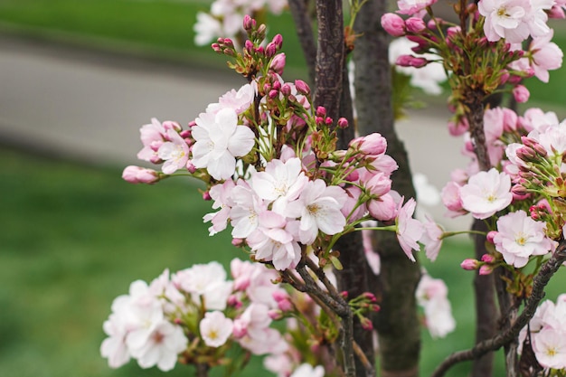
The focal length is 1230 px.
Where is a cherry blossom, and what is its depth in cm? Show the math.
Location: (220, 142)
Edge pixels: (214, 178), (226, 108)
Span in the image = √((226 − 214)² + (178 − 108)²) = 71 px
Real span ≈ 3.5 cm
Distance from the camera = focal length × real span / span in the image = 1230 × 3.5 / 71 = 60.6 cm
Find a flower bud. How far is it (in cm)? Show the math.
Location: (140, 174)
Edge pixels: (122, 173), (158, 177)
Span in the image = √((158 − 122)² + (177 − 173)²) = 36 px
Real span ≈ 2.1 cm
Distance from the camera = focal length × real span / span in the image = 1230 × 2.1 / 36 = 71.8 cm
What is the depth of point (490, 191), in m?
0.651
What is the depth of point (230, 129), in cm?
59.7
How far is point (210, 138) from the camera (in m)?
0.606
